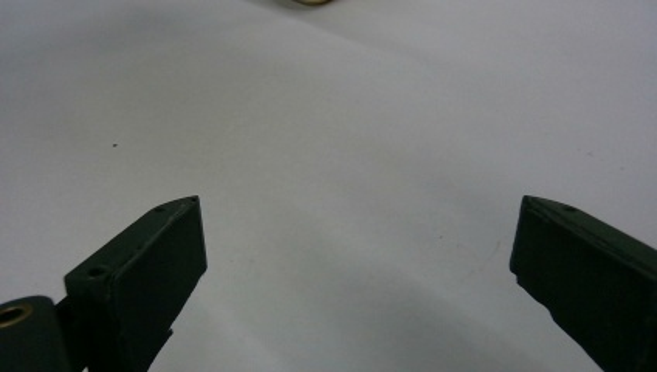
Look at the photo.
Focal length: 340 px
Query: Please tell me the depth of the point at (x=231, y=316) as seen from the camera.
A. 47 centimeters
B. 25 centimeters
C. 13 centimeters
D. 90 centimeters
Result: C
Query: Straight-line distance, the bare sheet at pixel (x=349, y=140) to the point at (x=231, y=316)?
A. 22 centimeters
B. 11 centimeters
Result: B
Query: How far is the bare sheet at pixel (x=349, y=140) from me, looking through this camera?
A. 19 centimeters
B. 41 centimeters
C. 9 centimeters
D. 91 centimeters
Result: A
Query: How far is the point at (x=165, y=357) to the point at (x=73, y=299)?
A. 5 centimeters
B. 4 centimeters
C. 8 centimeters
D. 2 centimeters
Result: C
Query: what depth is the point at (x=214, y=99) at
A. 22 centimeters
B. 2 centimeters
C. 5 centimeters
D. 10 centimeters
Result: A
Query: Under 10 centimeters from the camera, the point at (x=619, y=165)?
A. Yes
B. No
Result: B
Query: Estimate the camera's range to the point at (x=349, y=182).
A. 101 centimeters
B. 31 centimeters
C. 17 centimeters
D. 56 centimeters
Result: C
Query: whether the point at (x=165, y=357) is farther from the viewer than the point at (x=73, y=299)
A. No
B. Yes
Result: B
